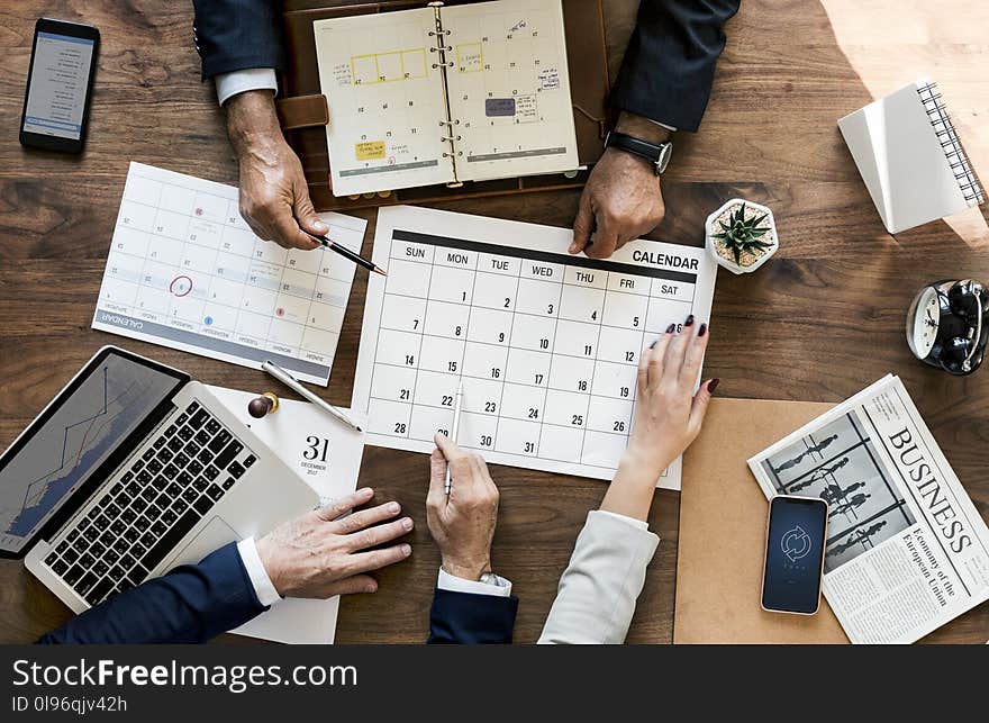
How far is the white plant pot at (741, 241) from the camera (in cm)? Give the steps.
Edge pixels: (740, 198), (740, 274)
True size across the view ≈ 13.3 cm
Apparent size = 274 − 198 = 76 px
Focal length ≈ 840 px
Depth = focal length × true size ÷ apparent size = 840 × 13.3 ÷ 76 = 147.0 cm
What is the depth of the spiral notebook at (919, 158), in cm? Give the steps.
Edge pixels: (882, 97), (937, 220)
True size across the view ≈ 22.8 cm
Apparent size = √((937 − 882)² + (220 − 97)²) = 135 px
Depth = focal length × true size ÷ apparent size = 840 × 22.8 ÷ 135 = 141.9 cm
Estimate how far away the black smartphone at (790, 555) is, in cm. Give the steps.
Edge pixels: (800, 496), (789, 614)
True size across the view ≈ 21.0 cm
Apparent size = √((800 − 789)² + (614 − 496)²) = 119 px
Depth = focal length × true size ÷ apparent size = 840 × 21.0 ÷ 119 = 148.2 cm
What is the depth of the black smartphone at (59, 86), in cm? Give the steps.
Edge pixels: (68, 21), (49, 151)
True size across the view ≈ 23.8 cm
Apparent size = √((68 − 49)² + (151 − 21)²) = 131 px
Depth = focal length × true size ÷ apparent size = 840 × 23.8 ÷ 131 = 152.6 cm
